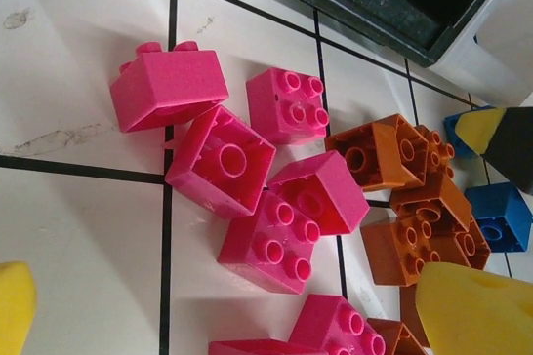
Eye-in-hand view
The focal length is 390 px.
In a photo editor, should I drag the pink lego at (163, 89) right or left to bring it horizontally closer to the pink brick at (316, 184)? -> Right
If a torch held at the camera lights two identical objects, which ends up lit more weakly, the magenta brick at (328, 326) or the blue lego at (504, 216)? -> The blue lego
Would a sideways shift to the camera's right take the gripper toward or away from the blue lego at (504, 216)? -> Toward
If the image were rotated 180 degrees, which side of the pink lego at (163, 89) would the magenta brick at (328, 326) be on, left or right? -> Left
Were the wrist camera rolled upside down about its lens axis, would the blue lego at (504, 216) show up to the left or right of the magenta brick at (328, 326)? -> Left
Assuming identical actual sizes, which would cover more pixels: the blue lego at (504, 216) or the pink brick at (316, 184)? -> The pink brick
